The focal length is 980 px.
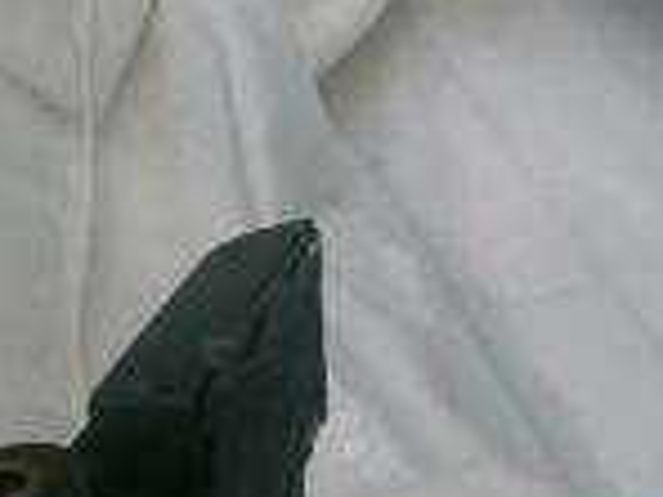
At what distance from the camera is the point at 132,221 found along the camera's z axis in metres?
0.21

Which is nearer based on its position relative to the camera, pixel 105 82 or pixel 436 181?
pixel 105 82

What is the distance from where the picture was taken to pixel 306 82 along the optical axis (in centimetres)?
22.0

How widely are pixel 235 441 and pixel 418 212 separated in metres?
0.17

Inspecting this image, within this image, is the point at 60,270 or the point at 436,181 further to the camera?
the point at 436,181

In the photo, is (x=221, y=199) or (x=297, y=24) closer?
(x=221, y=199)

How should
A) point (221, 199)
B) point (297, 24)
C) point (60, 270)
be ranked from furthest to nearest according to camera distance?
point (297, 24), point (221, 199), point (60, 270)

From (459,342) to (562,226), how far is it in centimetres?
3.7

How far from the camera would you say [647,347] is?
203 mm

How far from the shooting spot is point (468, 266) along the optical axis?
0.23 meters

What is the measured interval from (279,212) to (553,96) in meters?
0.09

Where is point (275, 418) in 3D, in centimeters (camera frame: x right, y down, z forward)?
(-0.4, 1.5, 8.6)

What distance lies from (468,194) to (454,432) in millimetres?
81

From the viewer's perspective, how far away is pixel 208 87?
0.704ft

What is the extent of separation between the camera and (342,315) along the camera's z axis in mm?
184

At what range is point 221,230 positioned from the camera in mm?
206

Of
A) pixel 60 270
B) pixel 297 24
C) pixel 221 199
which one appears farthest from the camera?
pixel 297 24

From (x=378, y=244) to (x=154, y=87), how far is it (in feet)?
0.20

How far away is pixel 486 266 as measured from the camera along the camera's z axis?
0.740 feet

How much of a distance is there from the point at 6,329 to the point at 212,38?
0.09 metres

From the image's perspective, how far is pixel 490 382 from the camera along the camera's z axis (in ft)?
0.69

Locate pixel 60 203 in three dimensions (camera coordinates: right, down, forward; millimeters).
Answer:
(-47, -8, 185)

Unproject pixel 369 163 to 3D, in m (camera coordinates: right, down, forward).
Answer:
(0.011, -0.022, 0.249)
